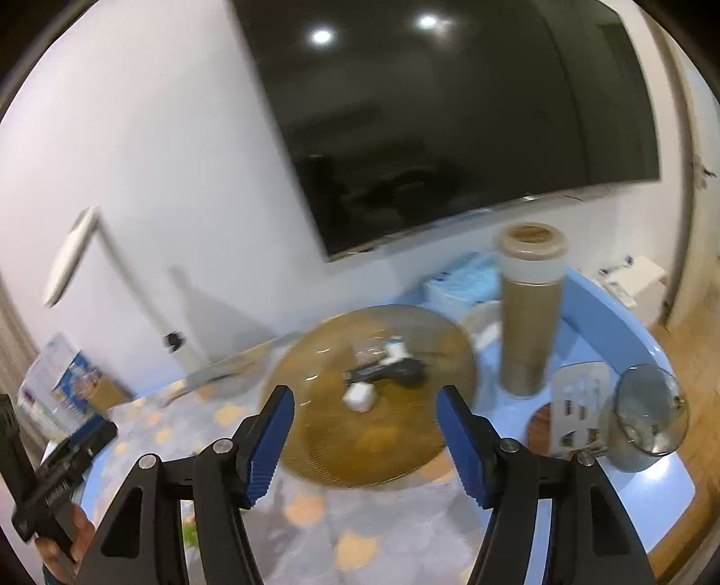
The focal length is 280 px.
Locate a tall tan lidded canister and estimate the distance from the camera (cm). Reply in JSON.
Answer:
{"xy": [529, 310], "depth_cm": 22.3}

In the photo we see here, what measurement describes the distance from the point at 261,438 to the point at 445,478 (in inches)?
10.24

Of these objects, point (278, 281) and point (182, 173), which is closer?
point (182, 173)

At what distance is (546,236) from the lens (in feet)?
0.682

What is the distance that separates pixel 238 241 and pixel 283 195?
11.3 cm

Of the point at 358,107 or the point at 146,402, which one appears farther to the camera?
the point at 146,402

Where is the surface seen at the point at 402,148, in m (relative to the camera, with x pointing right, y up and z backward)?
(0.051, 0.221, -0.312)

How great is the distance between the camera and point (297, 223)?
44.3 centimetres

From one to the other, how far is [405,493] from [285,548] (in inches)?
6.17

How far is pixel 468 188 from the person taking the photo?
1.159 feet

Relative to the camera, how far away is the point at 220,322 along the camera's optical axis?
0.515 metres

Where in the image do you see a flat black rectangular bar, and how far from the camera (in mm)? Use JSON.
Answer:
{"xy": [366, 374], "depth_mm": 389}

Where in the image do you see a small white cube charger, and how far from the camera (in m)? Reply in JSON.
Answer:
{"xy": [360, 398], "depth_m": 0.357}

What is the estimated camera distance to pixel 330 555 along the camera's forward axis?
0.217 m

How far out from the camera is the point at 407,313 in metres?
0.386

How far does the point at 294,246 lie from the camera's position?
464 mm

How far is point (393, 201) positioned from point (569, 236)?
0.527 m

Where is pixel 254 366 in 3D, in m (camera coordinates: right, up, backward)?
(-0.205, -0.091, -0.494)

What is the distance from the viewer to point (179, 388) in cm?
46.4

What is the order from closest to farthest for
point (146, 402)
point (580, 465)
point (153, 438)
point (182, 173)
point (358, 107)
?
point (580, 465) < point (358, 107) < point (182, 173) < point (153, 438) < point (146, 402)
